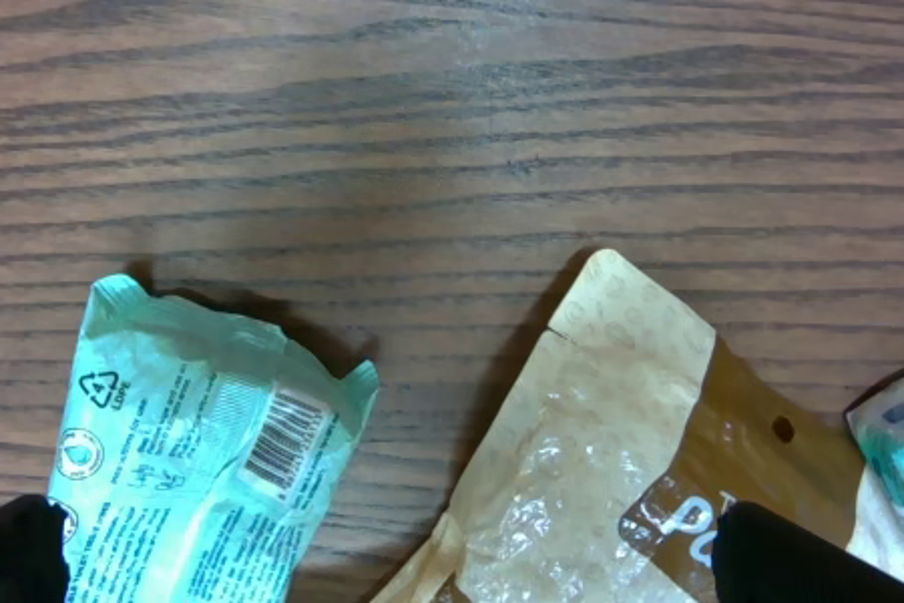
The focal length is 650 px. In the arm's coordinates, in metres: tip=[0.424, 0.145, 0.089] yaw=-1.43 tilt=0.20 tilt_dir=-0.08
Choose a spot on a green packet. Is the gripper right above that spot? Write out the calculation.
Green packet: at (211, 421)
Spot straight below the gripper: (390, 341)
Gap right in the picture ≈ -0.046 m
Gap up in the picture ≈ -0.014 m
Picture right, in the arm's axes = (cos(yaw), sin(yaw)) = (cos(-1.43), sin(-1.43)) = (0.140, -0.990)
Picture up, in the arm's axes = (-sin(yaw), cos(yaw)) = (0.990, 0.140)
Move = gap right · picture right + gap up · picture up = -0.046 · (0.140, -0.990) + (-0.014) · (0.990, 0.140) = (-0.020, 0.044) m
New position = tip + move = (0.424, 0.145) + (-0.020, 0.044) = (0.404, 0.189) m
Distance to move = √((-0.020)² + 0.044²) = 0.048 m
Lined up (within 0.02 m)? 0.048 ≥ 0.02, so no
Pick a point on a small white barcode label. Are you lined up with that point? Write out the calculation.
Small white barcode label: at (296, 411)
Spot straight below the gripper: (390, 341)
Gap right in the picture ≈ -0.025 m
Gap up in the picture ≈ -0.012 m
Picture right, in the arm's axes = (cos(yaw), sin(yaw)) = (cos(-1.43), sin(-1.43)) = (0.140, -0.990)
Picture up, in the arm's axes = (-sin(yaw), cos(yaw)) = (0.990, 0.140)
Move = gap right · picture right + gap up · picture up = -0.025 · (0.140, -0.990) + (-0.012) · (0.990, 0.140) = (-0.015, 0.023) m
New position = tip + move = (0.424, 0.145) + (-0.015, 0.023) = (0.409, 0.168) m
Distance to move = √((-0.015)² + 0.023²) = 0.027 m
Lined up (within 0.02 m)? 0.027 ≥ 0.02, so no
